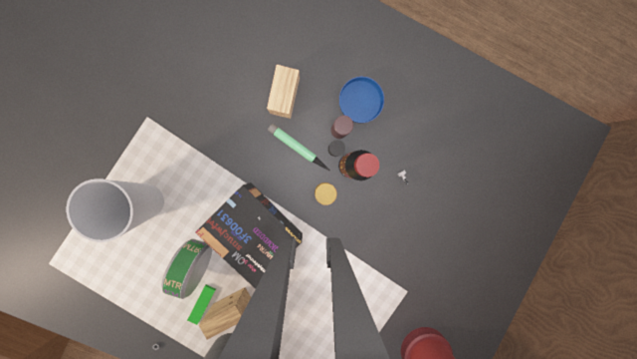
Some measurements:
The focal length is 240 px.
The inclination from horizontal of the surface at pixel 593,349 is 90°.
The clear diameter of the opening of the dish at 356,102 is 7.5 cm.
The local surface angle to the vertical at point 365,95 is 90°.
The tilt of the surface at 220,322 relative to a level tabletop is 0°.
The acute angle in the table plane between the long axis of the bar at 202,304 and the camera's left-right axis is 62°.
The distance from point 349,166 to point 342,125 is 7.4 cm.
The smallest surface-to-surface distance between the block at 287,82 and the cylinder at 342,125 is 7.3 cm.
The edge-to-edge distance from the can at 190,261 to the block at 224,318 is 4.5 cm.
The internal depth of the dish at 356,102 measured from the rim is 1.3 cm.
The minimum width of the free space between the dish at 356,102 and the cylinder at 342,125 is 0.7 cm.
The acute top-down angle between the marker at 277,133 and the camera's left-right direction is 36°.
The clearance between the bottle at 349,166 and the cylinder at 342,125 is 2.8 cm.
